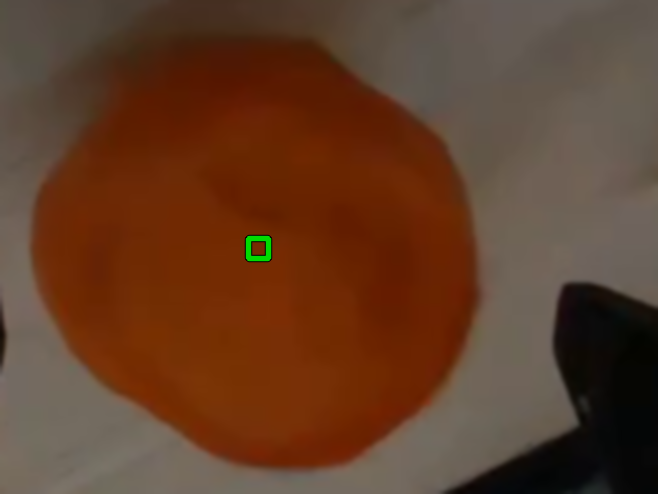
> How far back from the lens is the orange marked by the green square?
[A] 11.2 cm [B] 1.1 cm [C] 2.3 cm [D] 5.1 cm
A
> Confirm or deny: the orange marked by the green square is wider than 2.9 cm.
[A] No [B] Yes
B
